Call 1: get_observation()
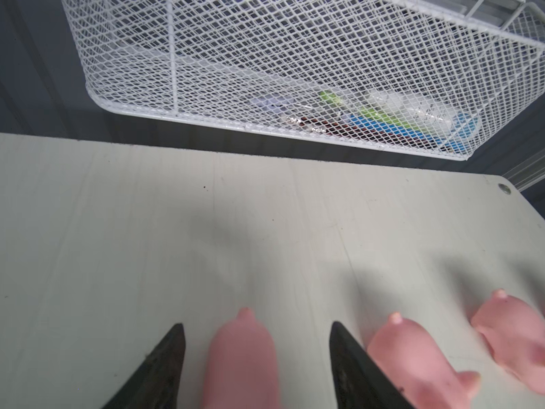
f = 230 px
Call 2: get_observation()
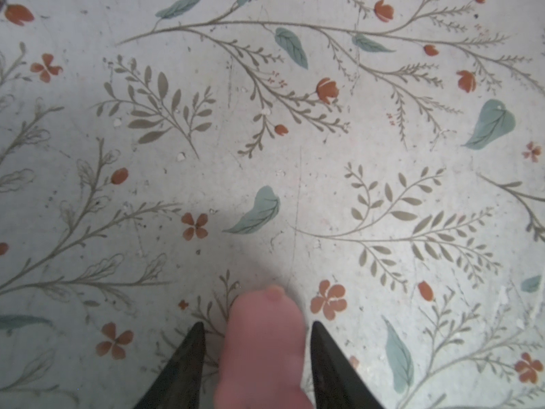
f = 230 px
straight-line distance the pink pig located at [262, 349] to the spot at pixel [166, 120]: 4 inches.
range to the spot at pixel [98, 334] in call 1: 4 inches.
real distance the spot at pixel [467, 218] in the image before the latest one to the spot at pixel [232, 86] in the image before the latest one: 9 inches.
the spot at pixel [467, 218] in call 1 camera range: 9 inches.
